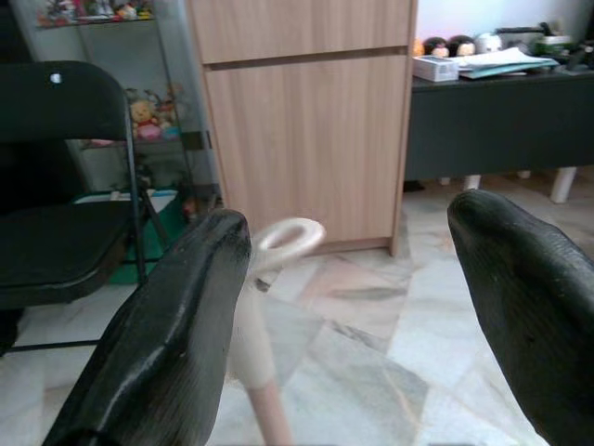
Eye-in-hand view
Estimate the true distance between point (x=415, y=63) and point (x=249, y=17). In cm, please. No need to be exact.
approx. 67 centimeters
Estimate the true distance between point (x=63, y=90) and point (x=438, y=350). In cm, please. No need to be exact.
approx. 110 centimeters
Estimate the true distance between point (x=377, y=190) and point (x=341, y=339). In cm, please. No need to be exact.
approx. 46 centimeters
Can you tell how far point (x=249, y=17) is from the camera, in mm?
approx. 900 millimeters
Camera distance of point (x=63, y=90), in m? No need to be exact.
approx. 0.84 meters
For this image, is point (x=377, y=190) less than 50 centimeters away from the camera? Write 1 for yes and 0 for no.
0
